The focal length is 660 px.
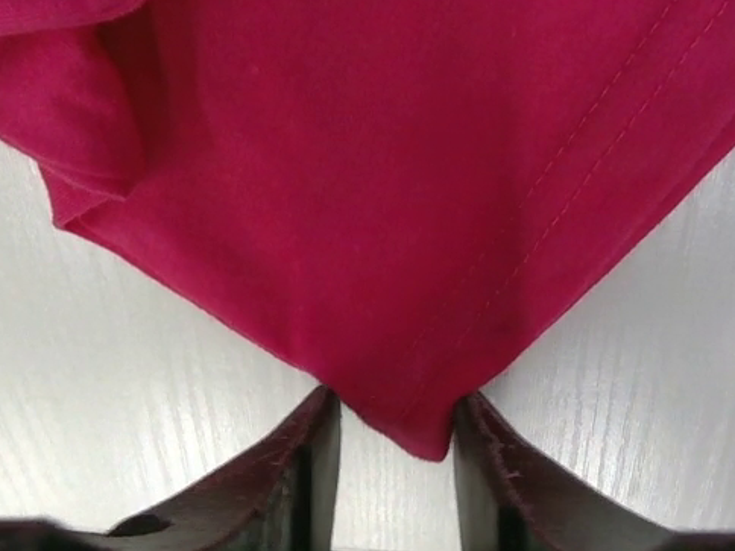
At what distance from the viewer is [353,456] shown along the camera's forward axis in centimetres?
16.4

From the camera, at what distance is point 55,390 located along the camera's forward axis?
0.544ft

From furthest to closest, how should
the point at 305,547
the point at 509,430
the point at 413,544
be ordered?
the point at 413,544
the point at 509,430
the point at 305,547

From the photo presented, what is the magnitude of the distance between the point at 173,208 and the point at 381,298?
45 millimetres

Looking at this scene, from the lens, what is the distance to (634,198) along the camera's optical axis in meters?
0.12

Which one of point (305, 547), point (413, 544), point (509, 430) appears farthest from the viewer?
point (413, 544)

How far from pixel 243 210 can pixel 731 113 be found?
9.1cm

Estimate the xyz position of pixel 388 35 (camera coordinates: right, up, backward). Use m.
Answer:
(0.004, 0.040, -0.112)

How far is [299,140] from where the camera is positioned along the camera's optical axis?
0.406ft

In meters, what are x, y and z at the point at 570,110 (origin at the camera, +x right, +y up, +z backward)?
(0.035, 0.029, -0.113)

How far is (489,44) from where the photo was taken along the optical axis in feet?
0.36

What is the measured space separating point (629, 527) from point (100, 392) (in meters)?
0.13

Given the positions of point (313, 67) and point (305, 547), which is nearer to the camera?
point (305, 547)

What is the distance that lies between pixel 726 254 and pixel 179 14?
11.0 centimetres

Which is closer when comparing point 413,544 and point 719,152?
point 719,152

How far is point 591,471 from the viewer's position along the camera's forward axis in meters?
0.15

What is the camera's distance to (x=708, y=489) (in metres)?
0.15

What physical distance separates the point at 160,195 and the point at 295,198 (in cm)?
2.7

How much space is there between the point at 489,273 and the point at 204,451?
0.291 feet

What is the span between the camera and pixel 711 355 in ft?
0.44

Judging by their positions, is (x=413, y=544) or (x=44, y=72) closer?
(x=44, y=72)

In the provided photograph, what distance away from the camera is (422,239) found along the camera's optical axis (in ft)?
0.43

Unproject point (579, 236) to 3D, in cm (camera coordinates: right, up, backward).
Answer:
(4.1, 0.8, -12.4)
